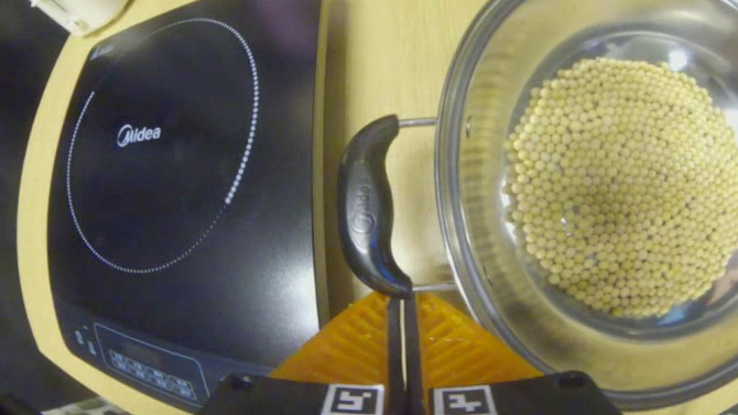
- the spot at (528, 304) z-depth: 165 mm.
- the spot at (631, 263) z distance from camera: 163 mm.
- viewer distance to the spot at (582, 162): 177 mm.
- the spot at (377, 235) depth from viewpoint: 133 mm.
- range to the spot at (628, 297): 160 mm.
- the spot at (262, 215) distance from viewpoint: 169 mm.
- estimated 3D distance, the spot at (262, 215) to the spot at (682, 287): 248 mm.
